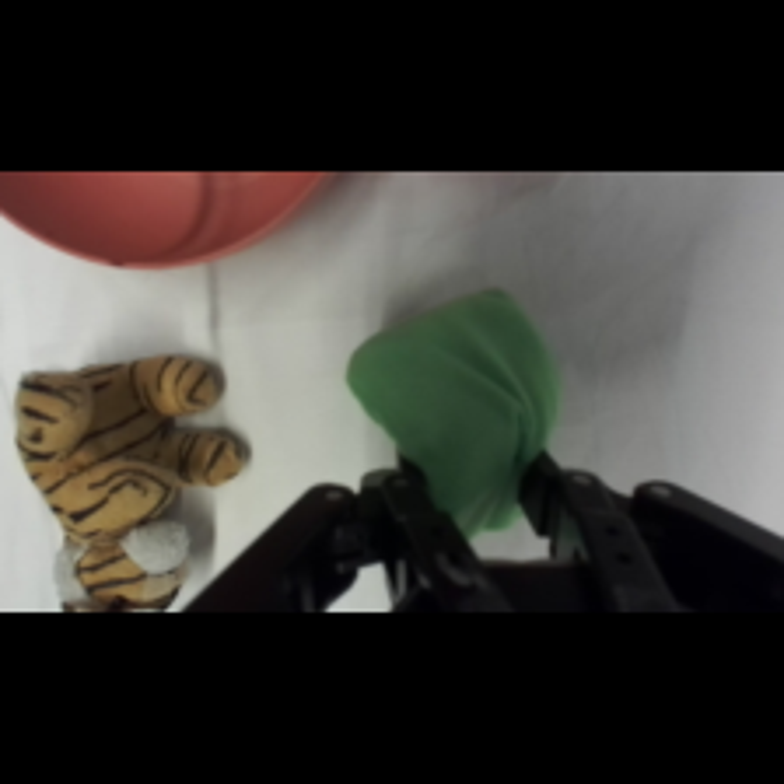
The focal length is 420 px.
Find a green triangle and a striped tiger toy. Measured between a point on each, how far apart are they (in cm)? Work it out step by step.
Green triangle: pixel (463, 411), depth: about 13.9 cm
Striped tiger toy: pixel (124, 460), depth: about 18.2 cm
Offset across the image: about 14.1 cm
Depth offset = 18.2 - 13.9 = 4.3 cm
Distance = sqrt(offset across the image^2 + depth offset^2) = sqrt(14.1^2 + 4.3^2) = 14.7 cm
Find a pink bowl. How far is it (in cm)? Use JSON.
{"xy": [148, 215], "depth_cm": 18.6}
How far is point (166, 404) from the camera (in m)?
0.21
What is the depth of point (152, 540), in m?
0.20
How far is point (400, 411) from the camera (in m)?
0.14
